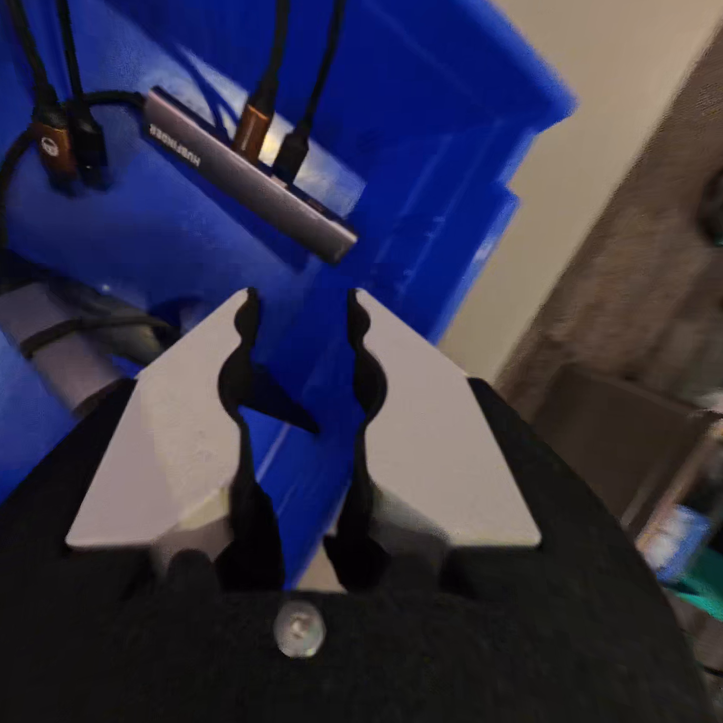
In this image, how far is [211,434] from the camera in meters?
0.078

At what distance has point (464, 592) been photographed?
6.4cm

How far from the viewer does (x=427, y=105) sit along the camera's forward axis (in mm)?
166

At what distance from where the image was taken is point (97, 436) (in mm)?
74

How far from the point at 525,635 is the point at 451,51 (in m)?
0.156

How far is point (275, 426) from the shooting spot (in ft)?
0.669

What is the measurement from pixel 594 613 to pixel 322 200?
20.2 cm

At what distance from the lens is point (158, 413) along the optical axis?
0.264ft

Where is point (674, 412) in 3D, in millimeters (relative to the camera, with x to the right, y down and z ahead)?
(690, 110, 1086)

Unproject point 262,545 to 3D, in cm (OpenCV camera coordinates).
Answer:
(-4.1, 7.1, 16.6)

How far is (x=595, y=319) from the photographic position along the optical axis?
52.26 inches

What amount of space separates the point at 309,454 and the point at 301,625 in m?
0.121

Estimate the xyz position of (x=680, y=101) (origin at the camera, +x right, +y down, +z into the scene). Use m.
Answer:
(0.806, -0.683, 1.192)

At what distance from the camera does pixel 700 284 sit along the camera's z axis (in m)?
1.462

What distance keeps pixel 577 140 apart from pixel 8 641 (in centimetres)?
33.5

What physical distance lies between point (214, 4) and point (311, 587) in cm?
33.2

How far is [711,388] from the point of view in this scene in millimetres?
1663
